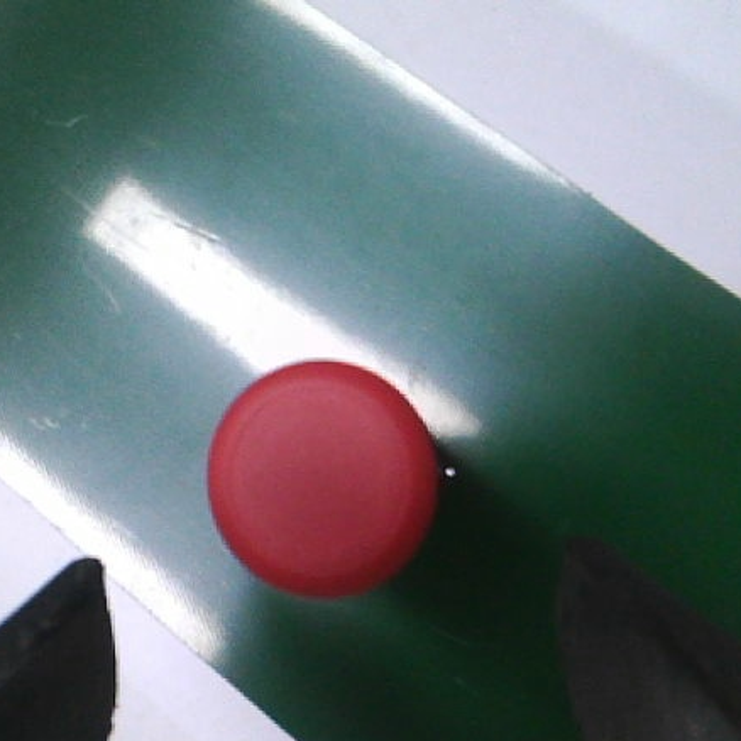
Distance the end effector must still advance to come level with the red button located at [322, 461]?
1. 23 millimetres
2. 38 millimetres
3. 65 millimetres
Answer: 1. 23 millimetres
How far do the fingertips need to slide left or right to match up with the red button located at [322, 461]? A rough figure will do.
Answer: left 4 millimetres
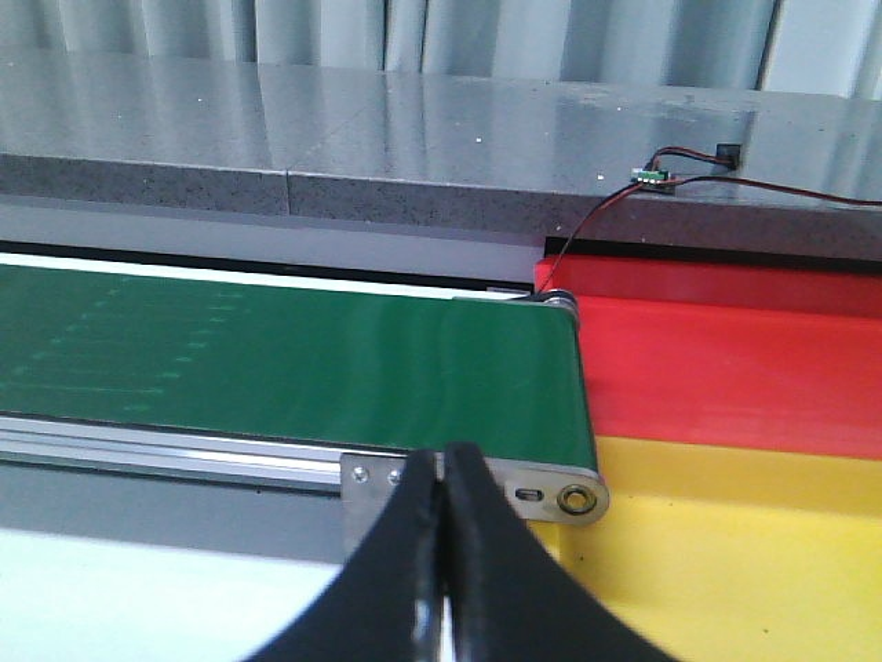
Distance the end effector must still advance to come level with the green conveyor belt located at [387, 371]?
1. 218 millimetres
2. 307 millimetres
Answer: 1. 218 millimetres
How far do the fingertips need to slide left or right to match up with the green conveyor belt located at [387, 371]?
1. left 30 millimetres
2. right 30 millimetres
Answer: 1. left 30 millimetres
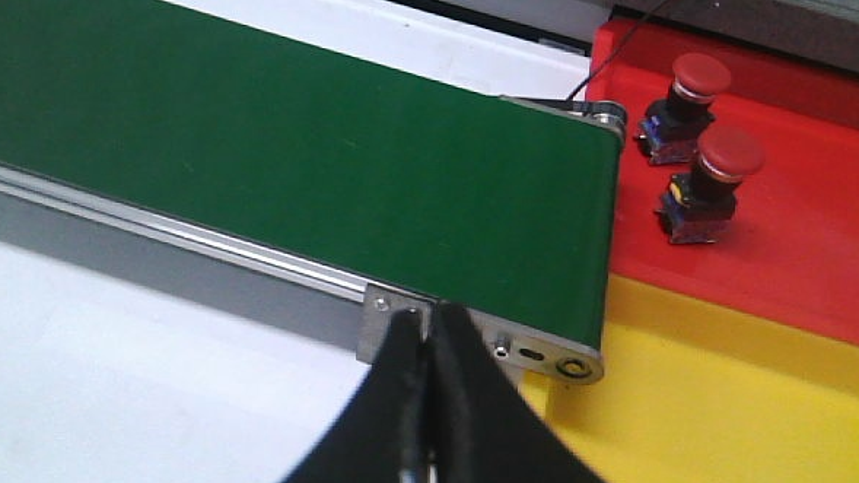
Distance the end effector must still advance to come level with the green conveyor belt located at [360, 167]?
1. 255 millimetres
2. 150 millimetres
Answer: 1. 255 millimetres
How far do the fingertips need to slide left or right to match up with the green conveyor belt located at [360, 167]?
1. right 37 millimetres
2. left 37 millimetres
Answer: 2. left 37 millimetres
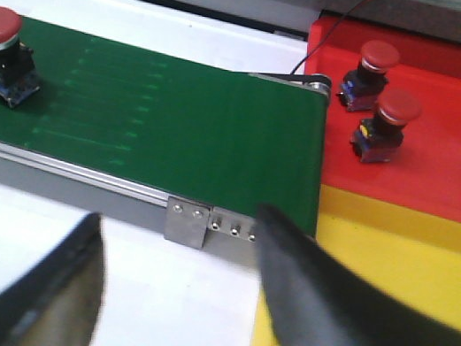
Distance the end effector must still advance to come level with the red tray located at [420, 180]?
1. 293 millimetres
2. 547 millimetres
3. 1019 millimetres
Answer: 1. 293 millimetres
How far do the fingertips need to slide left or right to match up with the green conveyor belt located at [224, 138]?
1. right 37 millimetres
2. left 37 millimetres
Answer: 1. right 37 millimetres
